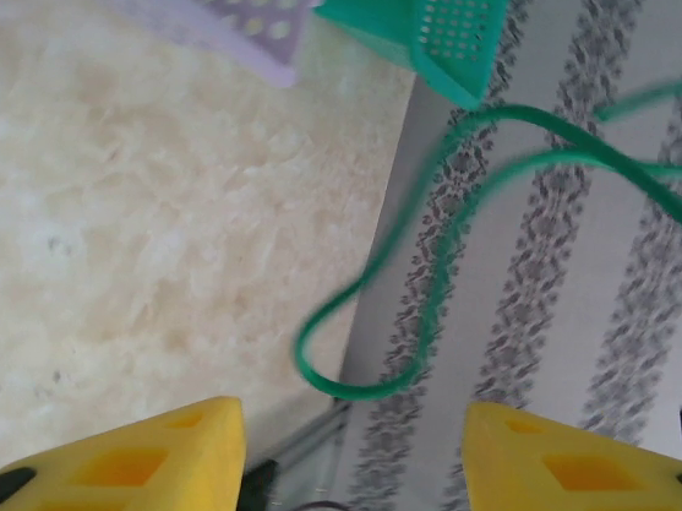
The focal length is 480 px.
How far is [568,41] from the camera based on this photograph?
616 mm

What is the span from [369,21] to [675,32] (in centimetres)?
47.3

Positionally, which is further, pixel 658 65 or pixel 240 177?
pixel 658 65

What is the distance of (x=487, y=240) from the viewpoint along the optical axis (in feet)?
2.148

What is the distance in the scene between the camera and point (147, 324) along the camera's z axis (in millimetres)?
304

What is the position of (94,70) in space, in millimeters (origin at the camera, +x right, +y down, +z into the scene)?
(-116, -87, 227)

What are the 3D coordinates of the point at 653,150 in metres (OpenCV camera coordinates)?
(0.384, -0.129, 0.577)

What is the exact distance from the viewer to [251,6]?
0.780 ft

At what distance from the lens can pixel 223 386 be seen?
40.3 cm

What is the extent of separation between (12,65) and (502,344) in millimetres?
605

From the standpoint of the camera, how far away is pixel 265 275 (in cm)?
41.4

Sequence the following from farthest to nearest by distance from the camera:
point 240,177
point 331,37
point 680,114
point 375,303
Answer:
point 375,303
point 680,114
point 331,37
point 240,177

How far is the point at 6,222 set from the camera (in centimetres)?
21.0

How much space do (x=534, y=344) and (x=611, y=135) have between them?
11.24 inches

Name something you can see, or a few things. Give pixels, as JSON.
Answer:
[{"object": "green cable", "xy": [457, 219]}]

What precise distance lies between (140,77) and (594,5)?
604mm

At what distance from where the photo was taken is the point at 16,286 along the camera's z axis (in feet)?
0.726

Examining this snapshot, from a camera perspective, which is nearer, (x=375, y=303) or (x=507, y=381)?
(x=507, y=381)
